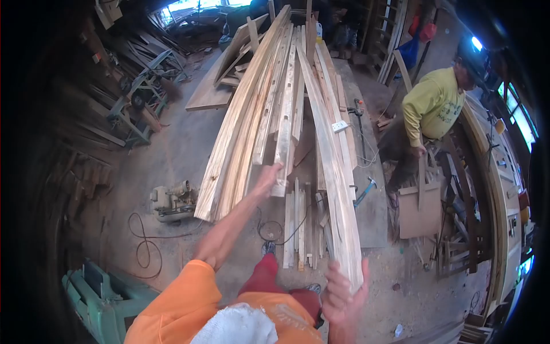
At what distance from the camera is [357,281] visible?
24.6 cm

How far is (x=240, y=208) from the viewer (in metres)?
0.442

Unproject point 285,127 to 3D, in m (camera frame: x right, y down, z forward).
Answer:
(0.041, -0.214, 0.657)

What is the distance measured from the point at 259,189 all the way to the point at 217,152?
1.118 feet

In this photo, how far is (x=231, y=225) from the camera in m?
0.414

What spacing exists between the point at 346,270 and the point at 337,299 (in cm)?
5.4

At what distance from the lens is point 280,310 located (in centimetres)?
30.8

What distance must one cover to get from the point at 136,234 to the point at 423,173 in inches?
118.64

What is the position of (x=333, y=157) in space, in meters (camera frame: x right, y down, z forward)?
(0.143, -0.064, 0.416)

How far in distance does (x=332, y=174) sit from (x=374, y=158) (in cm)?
114.3

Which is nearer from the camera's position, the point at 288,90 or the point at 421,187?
the point at 288,90

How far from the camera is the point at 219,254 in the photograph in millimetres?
377

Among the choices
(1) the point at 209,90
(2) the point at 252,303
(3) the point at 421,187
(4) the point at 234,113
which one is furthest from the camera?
(1) the point at 209,90

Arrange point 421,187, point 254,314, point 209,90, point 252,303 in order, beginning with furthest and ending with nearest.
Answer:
point 209,90
point 421,187
point 252,303
point 254,314

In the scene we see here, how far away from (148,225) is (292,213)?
170.0 centimetres

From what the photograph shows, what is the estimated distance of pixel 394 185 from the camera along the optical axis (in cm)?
143.4

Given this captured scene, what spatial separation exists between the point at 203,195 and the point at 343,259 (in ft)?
1.823

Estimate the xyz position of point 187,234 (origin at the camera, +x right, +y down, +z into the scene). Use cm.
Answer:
(-90.3, 52.6, 160.3)

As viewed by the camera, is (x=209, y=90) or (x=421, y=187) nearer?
(x=421, y=187)

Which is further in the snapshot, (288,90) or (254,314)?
(288,90)

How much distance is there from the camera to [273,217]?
1592mm

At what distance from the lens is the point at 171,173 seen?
183.3cm

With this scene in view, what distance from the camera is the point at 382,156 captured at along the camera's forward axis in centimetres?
137.7
